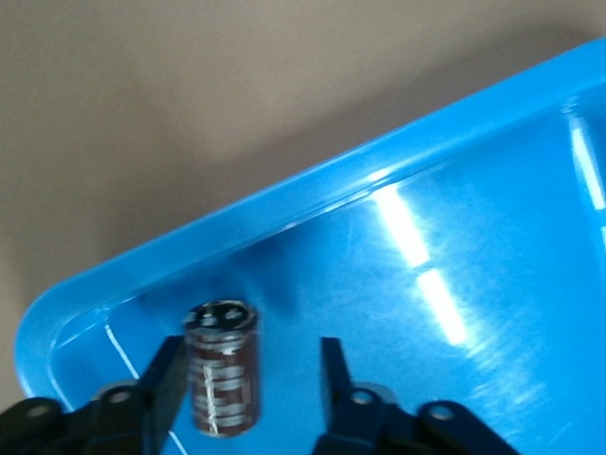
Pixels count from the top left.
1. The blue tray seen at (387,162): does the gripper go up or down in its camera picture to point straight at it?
Up
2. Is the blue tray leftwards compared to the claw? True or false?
False
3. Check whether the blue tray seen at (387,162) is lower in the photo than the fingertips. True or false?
False
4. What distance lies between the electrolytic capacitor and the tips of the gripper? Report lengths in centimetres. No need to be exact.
Roughly 2 cm
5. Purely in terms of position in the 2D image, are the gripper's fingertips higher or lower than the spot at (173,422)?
Higher
